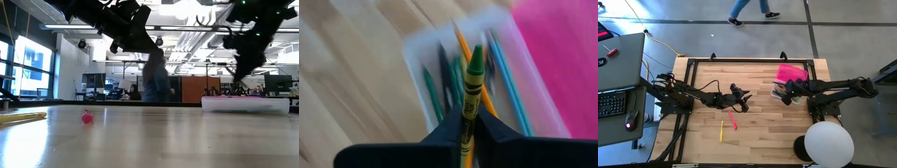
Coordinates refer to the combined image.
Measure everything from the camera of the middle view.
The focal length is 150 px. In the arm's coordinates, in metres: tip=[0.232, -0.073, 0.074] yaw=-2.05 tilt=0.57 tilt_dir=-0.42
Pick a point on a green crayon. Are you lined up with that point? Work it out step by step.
Green crayon: at (472, 93)
Spot straight below the gripper: (466, 110)
Offset right in the picture: about 0.001 m
Offset up in the picture: about 0.007 m
Picture right, in the arm's axes = (cos(yaw), sin(yaw)) = (cos(-2.05), sin(-2.05)) = (-0.461, -0.887)
Picture up, in the arm's axes = (-sin(yaw), cos(yaw)) = (0.887, -0.461)
Move = offset right * picture right + offset up * picture up = 0.001 * (-0.461, -0.887) + 0.007 * (0.887, -0.461) = (0.006, -0.004) m
New position = tip + move = (0.232, -0.073) + (0.006, -0.004) = (0.238, -0.077) m
Distance to move = sqrt(0.006^2 + (-0.004)^2) = 0.007 m
Lined up (within 0.02 m)? 0.007 < 0.02, so yes
